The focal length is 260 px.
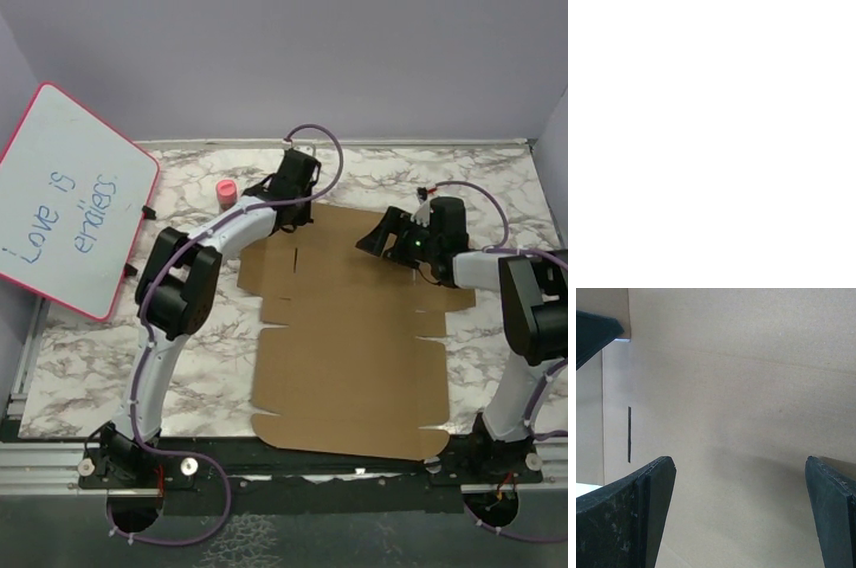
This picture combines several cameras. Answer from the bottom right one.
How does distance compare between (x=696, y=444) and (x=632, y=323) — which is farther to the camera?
(x=632, y=323)

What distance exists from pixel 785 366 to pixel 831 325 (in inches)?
1.37

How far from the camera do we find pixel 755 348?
0.569 ft

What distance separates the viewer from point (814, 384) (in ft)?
0.474

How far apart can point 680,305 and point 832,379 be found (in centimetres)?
15.4

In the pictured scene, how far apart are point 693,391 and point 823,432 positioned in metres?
0.117

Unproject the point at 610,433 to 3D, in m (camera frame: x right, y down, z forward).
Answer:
(-0.125, 0.007, 0.330)

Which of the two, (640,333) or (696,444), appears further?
(640,333)

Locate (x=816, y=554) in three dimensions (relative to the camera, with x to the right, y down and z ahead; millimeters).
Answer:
(59, 74, 146)

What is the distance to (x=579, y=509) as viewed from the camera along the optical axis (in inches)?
3.14

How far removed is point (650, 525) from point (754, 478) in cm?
8.3

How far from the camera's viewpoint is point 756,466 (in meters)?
0.176

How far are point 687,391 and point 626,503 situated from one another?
143mm

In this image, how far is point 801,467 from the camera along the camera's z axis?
15.2 cm

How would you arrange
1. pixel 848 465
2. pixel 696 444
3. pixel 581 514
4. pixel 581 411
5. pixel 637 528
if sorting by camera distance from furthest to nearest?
pixel 581 411
pixel 696 444
pixel 848 465
pixel 637 528
pixel 581 514

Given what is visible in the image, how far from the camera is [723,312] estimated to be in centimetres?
19.4

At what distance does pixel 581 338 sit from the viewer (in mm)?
215

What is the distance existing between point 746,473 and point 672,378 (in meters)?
0.113

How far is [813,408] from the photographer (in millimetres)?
145

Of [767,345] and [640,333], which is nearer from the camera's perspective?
[767,345]

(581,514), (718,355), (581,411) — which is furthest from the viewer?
(581,411)

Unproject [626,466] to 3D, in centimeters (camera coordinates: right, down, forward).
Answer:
(-10.0, 4.3, 30.7)

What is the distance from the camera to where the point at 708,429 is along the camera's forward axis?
0.209 m
